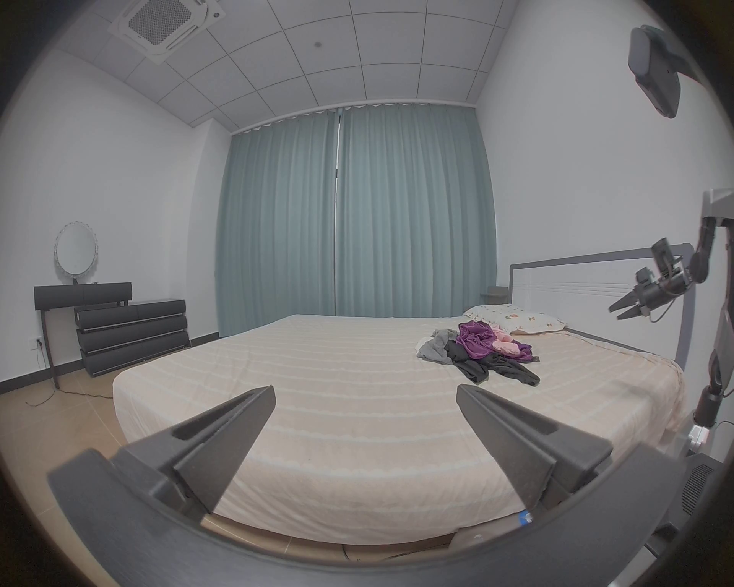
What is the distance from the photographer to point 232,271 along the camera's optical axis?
7.156ft

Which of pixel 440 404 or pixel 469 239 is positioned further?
pixel 469 239

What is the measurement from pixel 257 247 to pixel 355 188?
51.14 inches

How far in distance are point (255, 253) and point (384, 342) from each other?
1936 millimetres

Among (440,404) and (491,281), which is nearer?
(440,404)

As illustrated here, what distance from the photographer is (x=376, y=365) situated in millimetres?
681

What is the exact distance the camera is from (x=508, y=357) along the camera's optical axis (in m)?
0.602

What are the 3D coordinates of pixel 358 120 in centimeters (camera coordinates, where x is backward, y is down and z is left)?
(-188.7, -203.2, 9.7)

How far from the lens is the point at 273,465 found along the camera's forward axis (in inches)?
9.96

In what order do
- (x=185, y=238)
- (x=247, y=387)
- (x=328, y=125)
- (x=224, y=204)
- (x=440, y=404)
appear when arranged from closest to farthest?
(x=440, y=404) < (x=247, y=387) < (x=185, y=238) < (x=328, y=125) < (x=224, y=204)

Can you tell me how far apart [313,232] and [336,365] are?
5.518 ft

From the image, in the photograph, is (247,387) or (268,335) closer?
(247,387)

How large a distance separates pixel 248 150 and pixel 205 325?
2.380m

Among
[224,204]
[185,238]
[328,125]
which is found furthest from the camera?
[224,204]

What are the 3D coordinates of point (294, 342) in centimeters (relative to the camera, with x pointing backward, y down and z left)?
(-90.6, 24.0, 34.6)

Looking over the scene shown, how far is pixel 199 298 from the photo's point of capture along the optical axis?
6.475 feet

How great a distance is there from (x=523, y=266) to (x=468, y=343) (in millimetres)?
1203

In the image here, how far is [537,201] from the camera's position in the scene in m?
1.107

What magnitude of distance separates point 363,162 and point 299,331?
1.846m

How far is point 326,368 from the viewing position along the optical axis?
650 millimetres

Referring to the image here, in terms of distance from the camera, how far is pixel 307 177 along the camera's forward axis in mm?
1990

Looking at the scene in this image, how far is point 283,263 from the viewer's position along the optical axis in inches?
82.02

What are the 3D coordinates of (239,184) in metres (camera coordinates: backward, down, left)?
(-2.104, -1.406, 1.634)
